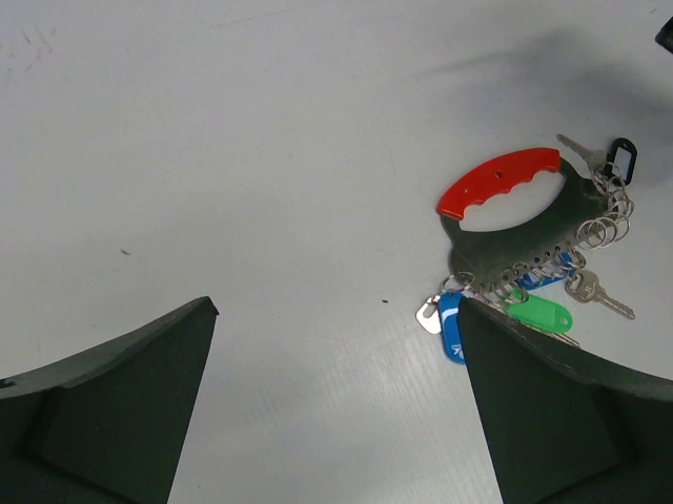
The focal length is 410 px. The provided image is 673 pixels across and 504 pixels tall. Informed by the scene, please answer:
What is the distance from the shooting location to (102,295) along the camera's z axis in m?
0.26

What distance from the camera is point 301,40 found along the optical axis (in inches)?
13.55

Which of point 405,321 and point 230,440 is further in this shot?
point 405,321

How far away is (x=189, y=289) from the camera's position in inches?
10.64

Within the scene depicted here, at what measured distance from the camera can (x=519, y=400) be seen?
100 millimetres

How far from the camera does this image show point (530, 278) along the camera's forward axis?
0.29m

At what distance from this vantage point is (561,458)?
82mm

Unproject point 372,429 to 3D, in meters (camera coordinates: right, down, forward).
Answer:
(0.021, 0.106, 0.254)

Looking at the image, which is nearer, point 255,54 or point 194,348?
point 194,348

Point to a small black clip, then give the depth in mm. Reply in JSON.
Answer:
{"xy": [624, 159], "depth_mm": 335}

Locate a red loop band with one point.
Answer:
[501,181]

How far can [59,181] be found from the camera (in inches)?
11.22

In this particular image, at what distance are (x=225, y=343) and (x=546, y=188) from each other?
0.27 metres

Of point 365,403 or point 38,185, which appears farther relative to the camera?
point 38,185

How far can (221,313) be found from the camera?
26.8cm

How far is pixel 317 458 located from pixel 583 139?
0.32 meters

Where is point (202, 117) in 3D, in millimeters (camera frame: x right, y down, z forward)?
(-103, -108, 312)

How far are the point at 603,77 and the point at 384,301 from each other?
29.1 centimetres

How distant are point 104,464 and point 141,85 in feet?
1.02
